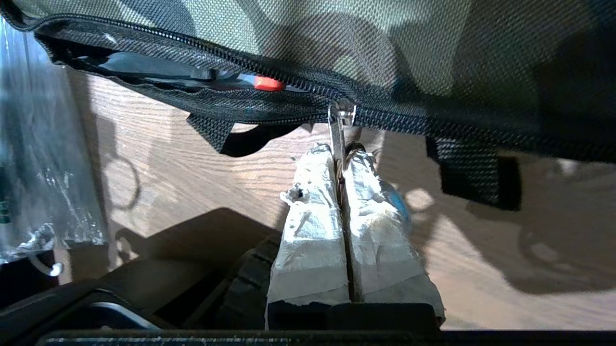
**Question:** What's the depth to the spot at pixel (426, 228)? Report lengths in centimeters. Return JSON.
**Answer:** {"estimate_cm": 31.0}

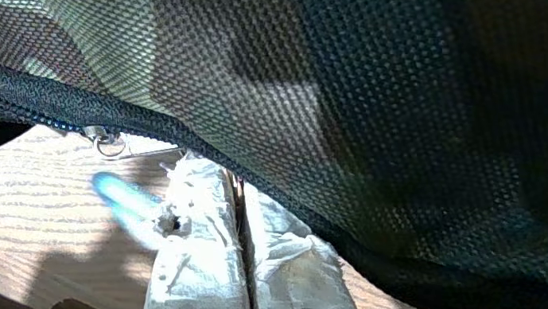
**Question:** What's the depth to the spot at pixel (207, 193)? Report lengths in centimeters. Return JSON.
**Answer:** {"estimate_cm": 10.4}

